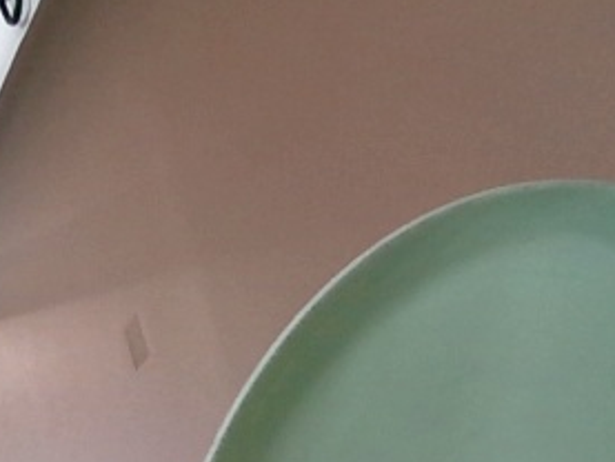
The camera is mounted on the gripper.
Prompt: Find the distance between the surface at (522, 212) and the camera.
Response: About 19.3 centimeters.

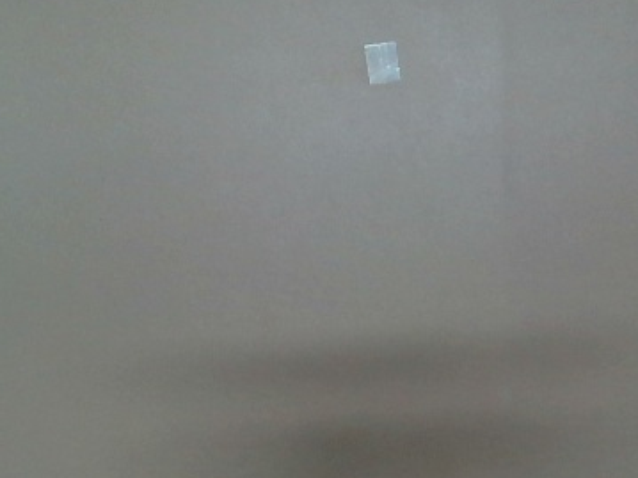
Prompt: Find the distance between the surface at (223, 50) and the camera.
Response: About 53.6 centimeters.

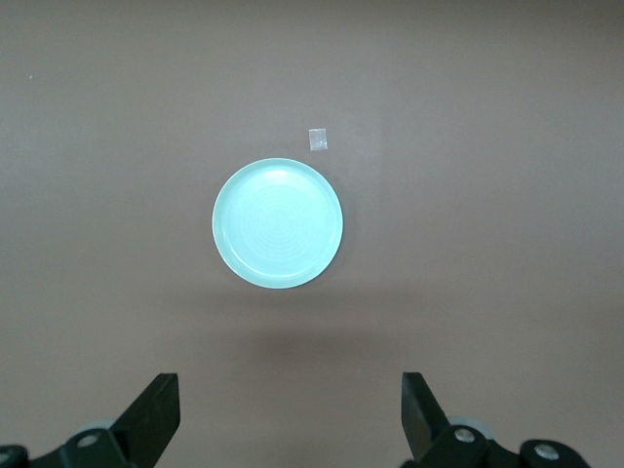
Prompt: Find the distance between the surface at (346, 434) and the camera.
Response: About 57.0 centimeters.

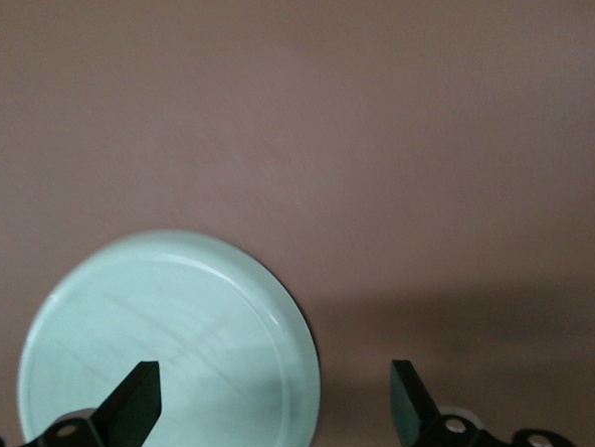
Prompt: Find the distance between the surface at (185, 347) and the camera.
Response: About 22.0 centimeters.

